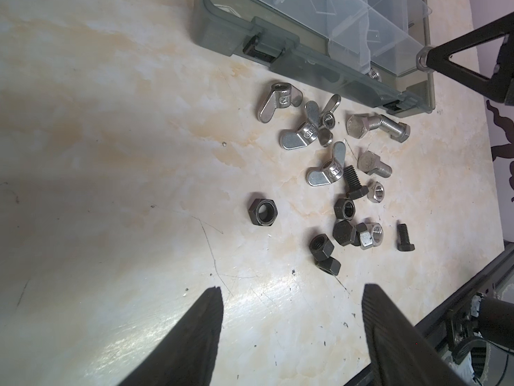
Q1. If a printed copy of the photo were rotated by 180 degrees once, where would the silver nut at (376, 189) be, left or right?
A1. Left

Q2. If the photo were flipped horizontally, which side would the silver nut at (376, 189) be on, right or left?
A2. Left

